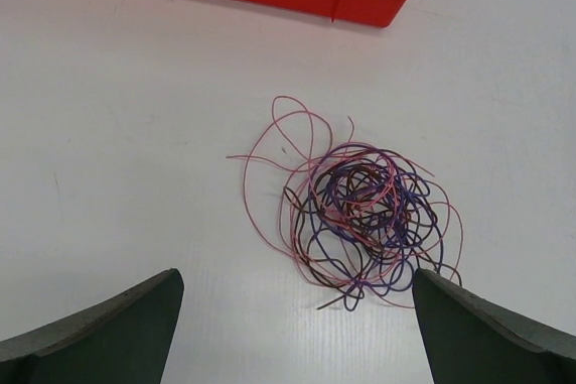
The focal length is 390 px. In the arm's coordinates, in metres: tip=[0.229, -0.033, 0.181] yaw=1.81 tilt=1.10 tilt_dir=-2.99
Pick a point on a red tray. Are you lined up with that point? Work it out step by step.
Red tray: pixel (373, 5)
Spot straight below the gripper: (251, 298)
Error right in the picture ≈ 0.104 m
Error up in the picture ≈ 0.260 m
Picture right, in the arm's axes = (cos(yaw), sin(yaw)) = (cos(1.81), sin(1.81)) = (-0.237, 0.972)
Picture up, in the arm's axes = (-sin(yaw), cos(yaw)) = (-0.972, -0.237)
Move = error right · picture right + error up · picture up = 0.104 · (-0.237, 0.972) + 0.260 · (-0.972, -0.237) = (-0.277, 0.039) m
New position = tip + move = (0.229, -0.033) + (-0.277, 0.039) = (-0.048, 0.006) m
Length of the move = √((-0.277)² + 0.039²) = 0.280 m
Lined up (within 0.02 m)? 0.280 ≥ 0.02, so no
